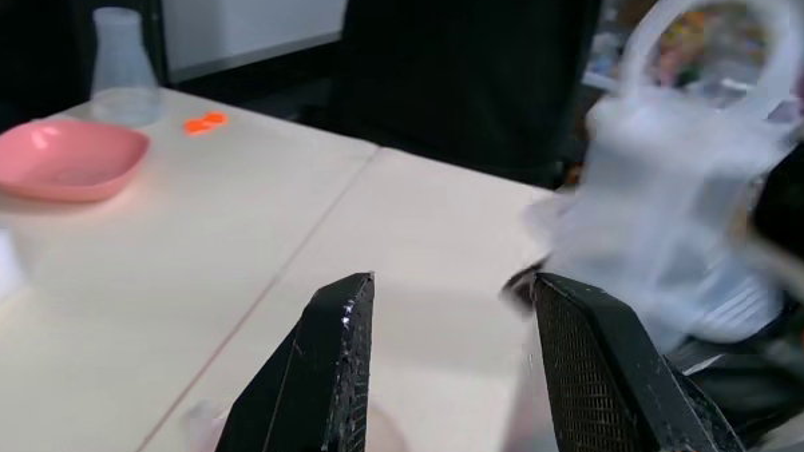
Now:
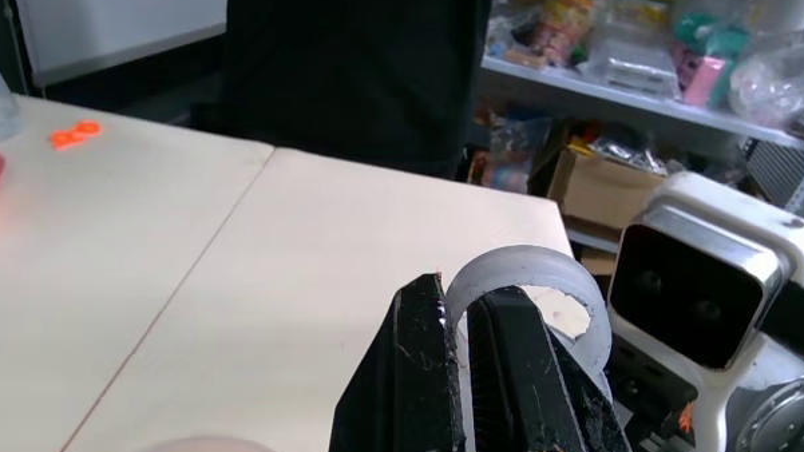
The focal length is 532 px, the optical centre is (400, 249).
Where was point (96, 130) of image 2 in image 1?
[222, 120]
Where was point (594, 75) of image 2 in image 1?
[703, 96]
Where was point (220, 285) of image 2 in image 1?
[324, 264]
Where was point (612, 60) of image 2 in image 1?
[725, 81]
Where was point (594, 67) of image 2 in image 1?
[704, 88]
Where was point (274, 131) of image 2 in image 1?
[380, 131]
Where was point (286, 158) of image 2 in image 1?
[389, 157]
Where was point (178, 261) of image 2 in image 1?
[289, 239]
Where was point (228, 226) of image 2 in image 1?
[333, 213]
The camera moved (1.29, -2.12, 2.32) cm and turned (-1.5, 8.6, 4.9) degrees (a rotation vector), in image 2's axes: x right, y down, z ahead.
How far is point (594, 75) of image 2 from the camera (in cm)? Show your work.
In image 1: (703, 96)
Lens distortion: small
Without the rotation = (703, 96) rotated by (1.5, -8.6, -4.9) degrees = (593, 71)
Disparity in y = 71 - 75 = -4 px, too small to triangulate
Depth by eye ≈ 143.5 cm
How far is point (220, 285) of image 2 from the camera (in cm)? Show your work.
In image 1: (324, 264)
Lens distortion: small
Without the rotation = (324, 264) rotated by (1.5, -8.6, -4.9) degrees = (241, 260)
Disparity in y = 260 - 285 = -25 px
Pixels from centre = 260 - 249 = 11 px
Depth = (focal length · move down - pixels from centre · move ahead) / disparity = (532 · (-2.12) - 11 · 2.32) / (-25) = (-1127.84 - 25.52) / (-25) = -1153.36 / (-25) = 46.1 cm
